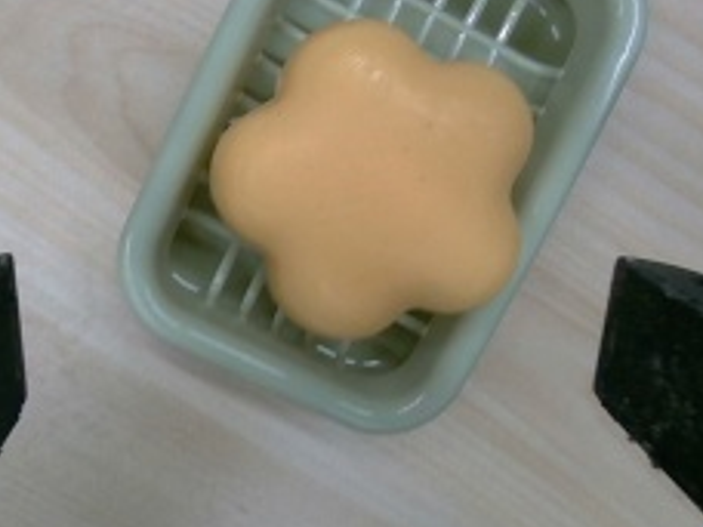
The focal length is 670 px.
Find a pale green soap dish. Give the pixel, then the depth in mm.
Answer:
(214, 90), 150 mm

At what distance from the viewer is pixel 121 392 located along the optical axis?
0.178 m

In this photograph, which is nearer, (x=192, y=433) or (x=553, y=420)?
(x=192, y=433)

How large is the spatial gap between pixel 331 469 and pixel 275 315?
55 millimetres

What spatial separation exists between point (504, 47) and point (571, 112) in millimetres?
24

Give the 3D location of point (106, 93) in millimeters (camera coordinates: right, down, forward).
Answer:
(-64, -44, 166)

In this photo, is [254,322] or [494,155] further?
[254,322]

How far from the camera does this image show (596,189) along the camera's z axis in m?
0.197

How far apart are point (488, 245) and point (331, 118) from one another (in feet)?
0.129

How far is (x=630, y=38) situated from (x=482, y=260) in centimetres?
6.4

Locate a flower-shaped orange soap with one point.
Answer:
[377, 177]

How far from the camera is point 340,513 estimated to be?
0.639 ft

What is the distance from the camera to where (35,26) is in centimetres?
16.0

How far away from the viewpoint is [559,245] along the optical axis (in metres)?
0.197

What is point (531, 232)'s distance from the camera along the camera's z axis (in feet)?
0.515

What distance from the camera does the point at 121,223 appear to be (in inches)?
6.75

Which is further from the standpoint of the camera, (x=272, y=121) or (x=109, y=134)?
(x=109, y=134)

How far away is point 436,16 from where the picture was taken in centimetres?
16.5

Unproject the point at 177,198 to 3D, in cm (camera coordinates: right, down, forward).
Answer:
(-3.9, -1.5, 14.7)
